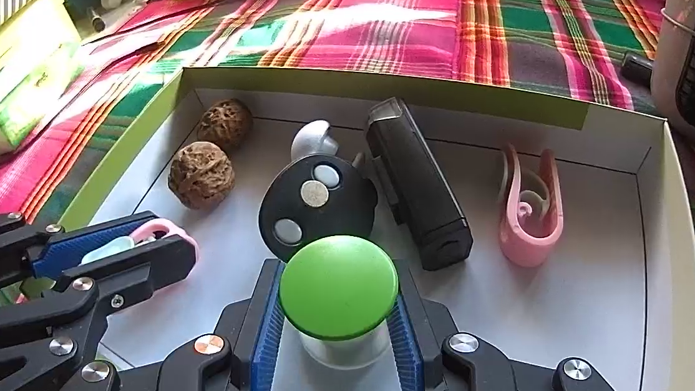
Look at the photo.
**In camera-relative terms, what left/right, up/down and forward/back movement carries the box located at (x=616, y=297) to the position of the pink clamp located at (x=529, y=198)?**
Left by 3.2 centimetres, then up by 3.6 centimetres, then forward by 2.1 centimetres

**Moving the pink clamp located at (x=529, y=198) toward the green-lidded jar located at (x=339, y=286): is that a move to the left or to the right in this view?**
Left

**To bring the green-lidded jar located at (x=339, y=286) over to the pink clamp located at (x=529, y=198), does the robot need to move it down or up in the image?**
Up

**Is the green-lidded jar located at (x=339, y=286) wider than what fits between fingers that open to 7 centimetres? (Y/N)**
N

